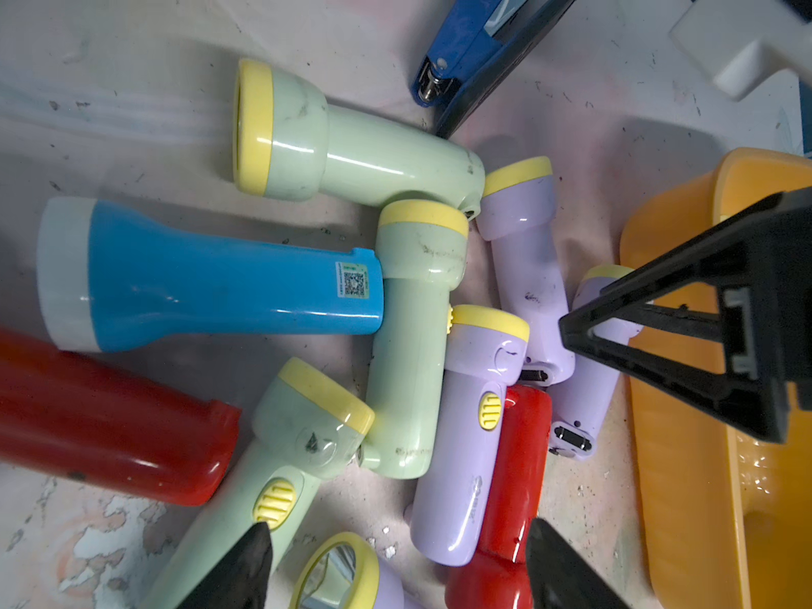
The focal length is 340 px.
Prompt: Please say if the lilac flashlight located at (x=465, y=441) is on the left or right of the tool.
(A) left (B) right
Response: (B)

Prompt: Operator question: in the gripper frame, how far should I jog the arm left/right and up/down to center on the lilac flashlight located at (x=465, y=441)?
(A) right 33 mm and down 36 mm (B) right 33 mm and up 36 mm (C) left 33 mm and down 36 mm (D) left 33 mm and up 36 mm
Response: (A)

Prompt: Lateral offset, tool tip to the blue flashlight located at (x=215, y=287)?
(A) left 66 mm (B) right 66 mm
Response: (A)

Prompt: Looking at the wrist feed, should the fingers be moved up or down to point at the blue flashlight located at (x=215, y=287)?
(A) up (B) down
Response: (A)

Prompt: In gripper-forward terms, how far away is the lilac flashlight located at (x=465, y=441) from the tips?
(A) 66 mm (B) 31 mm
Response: (A)

